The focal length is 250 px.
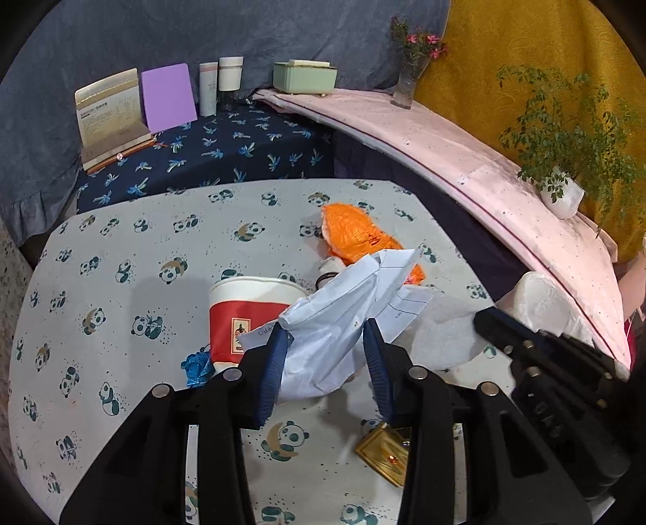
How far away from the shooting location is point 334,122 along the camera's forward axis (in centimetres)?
55.7

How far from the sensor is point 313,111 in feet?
1.942

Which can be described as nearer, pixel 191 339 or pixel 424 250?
pixel 191 339

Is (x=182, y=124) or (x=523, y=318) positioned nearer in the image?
(x=523, y=318)

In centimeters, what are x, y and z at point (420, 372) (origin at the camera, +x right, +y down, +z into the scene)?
(3.2, 3.7, 7.4)

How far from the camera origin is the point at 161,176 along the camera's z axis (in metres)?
0.395

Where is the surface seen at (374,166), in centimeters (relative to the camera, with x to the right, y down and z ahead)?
(14.7, -28.0, 67.8)

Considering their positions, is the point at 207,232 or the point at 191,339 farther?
the point at 207,232

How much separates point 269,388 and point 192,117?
0.803 m

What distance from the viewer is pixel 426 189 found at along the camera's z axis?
1.912 feet

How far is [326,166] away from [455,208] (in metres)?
0.422

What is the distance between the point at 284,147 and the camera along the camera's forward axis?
1.935 ft

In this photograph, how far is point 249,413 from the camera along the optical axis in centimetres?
6.2

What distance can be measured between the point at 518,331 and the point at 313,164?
2.315ft

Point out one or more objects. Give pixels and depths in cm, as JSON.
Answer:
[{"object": "red-and-white paper cup", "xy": [242, 311], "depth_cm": 17.8}, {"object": "crumpled white paper", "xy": [343, 318], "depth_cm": 11.5}]

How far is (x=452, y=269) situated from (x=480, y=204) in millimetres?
190

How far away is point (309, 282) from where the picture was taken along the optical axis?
0.254 m

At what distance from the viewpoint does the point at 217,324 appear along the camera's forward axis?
6.69 inches
